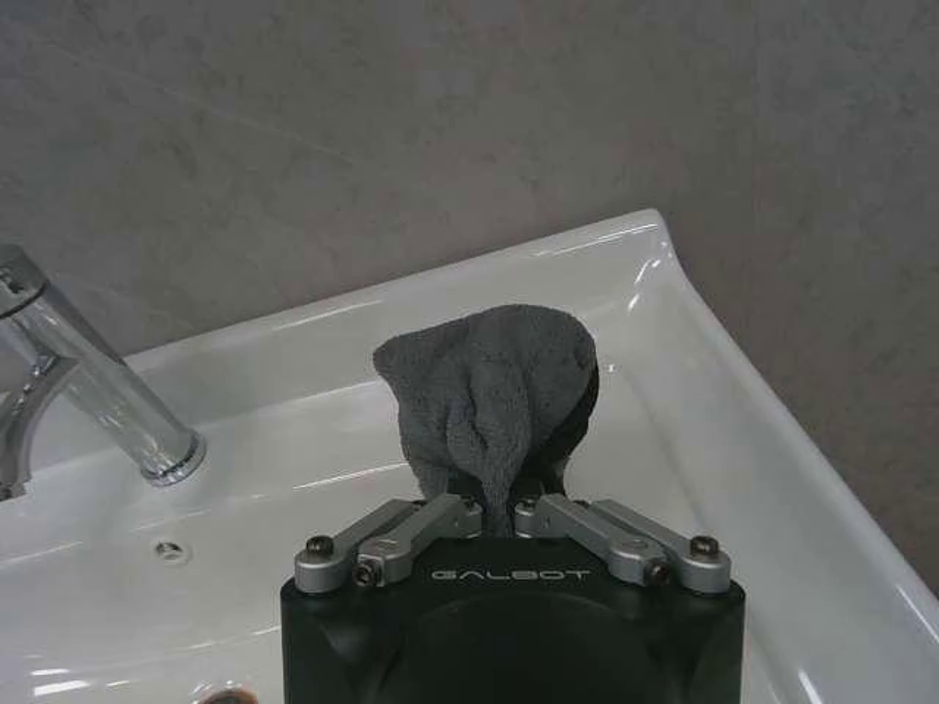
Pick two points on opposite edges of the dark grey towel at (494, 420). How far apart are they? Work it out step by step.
Real size ≈ 7.4 cm
Endpoints: (404, 450), (595, 387)
Size in pixels = √((595 − 404)² + (450 − 387)²) = 201 px
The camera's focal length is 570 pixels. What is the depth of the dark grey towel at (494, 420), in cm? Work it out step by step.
Depth = focal length × real size ÷ size in pixels = 570 × 7.4 ÷ 201 = 21.0 cm
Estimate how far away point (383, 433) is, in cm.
41.0
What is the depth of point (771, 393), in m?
0.288
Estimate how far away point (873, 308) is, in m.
0.494
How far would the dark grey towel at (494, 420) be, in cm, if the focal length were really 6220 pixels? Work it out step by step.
Depth = focal length × real size ÷ size in pixels = 6220 × 7.4 ÷ 201 = 229.0 cm
